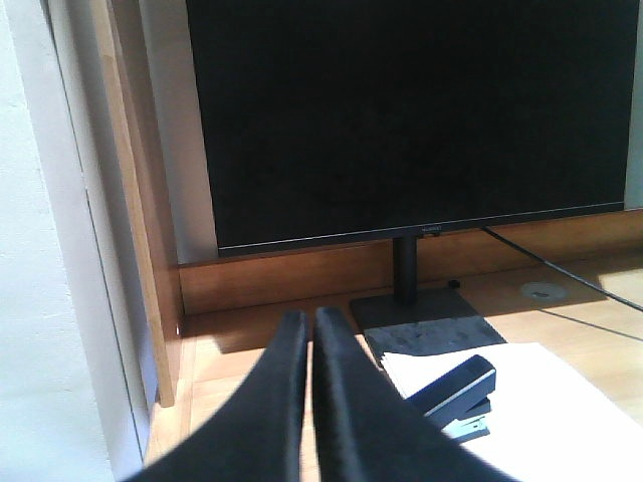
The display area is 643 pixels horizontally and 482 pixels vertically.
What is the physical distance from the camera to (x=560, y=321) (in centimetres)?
66.0

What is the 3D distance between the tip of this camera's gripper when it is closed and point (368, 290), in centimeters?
71.1

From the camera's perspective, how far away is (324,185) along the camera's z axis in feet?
2.004

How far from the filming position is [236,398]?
7.9 centimetres

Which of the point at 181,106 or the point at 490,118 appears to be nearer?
the point at 490,118

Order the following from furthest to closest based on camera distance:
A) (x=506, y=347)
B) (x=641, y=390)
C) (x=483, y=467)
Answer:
(x=506, y=347)
(x=641, y=390)
(x=483, y=467)

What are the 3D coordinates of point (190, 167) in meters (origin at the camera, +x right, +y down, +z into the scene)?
(-0.177, -0.075, 0.745)

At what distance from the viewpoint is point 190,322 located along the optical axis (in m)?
0.763

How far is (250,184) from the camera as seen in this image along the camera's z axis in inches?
23.51

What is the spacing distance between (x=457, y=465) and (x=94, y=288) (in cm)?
58.3

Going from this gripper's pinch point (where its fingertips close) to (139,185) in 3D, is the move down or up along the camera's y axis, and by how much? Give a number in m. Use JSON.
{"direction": "up", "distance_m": 0.062}

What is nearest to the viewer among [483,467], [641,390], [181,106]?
[483,467]

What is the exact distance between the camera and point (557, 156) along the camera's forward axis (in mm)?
638

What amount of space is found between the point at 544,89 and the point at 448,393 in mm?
380

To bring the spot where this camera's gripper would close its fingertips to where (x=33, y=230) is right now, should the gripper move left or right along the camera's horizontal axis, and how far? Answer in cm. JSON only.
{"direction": "left", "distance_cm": 26.6}

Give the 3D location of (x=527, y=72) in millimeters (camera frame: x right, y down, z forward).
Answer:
(260, -172, 597)

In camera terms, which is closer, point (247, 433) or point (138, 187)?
point (247, 433)

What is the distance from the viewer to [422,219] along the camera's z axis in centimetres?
63.8

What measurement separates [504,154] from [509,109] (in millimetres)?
55

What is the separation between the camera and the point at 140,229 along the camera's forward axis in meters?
0.497

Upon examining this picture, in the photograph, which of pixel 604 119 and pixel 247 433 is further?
pixel 604 119

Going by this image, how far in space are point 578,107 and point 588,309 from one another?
271mm

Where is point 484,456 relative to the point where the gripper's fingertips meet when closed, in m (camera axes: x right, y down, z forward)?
(0.156, 0.183, 0.327)

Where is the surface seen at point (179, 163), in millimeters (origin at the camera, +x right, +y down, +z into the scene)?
(-192, -81, 740)

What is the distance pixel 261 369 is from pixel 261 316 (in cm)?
68.1

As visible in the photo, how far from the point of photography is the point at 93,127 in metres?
0.603

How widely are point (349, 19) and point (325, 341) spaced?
0.504m
